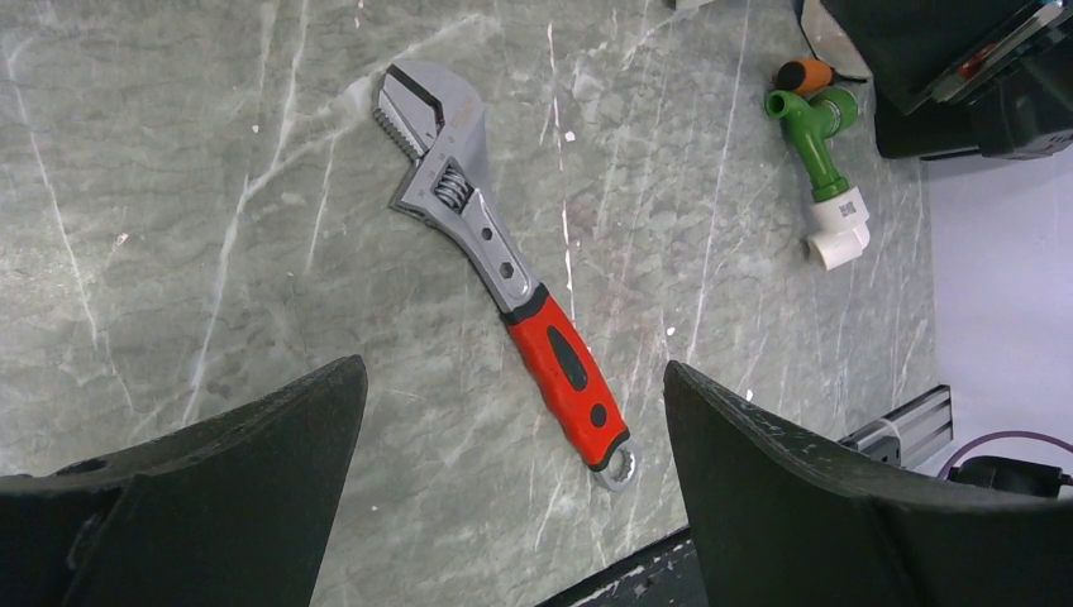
Q: how wide would u say the red handle is
No need to be exact.
A: approx. 3 centimetres
Q: How far is it from the red handle at (557,357) over to the wrench at (430,108)? No need to be exact.
A: approx. 13 centimetres
Q: What distance separates the green tap from the camera? No need to be exact.
A: approx. 44 centimetres
